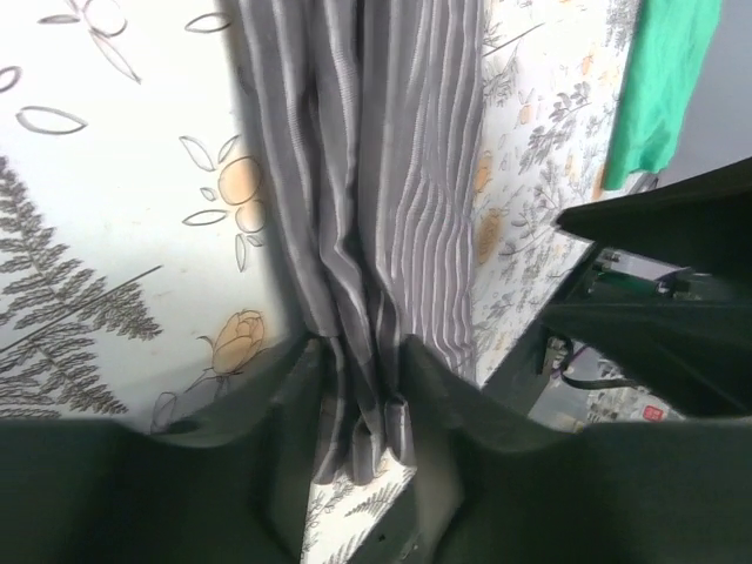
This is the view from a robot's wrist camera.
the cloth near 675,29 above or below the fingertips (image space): above
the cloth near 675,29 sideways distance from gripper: right 25 cm
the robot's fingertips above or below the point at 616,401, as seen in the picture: above
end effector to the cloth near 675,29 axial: 31 cm
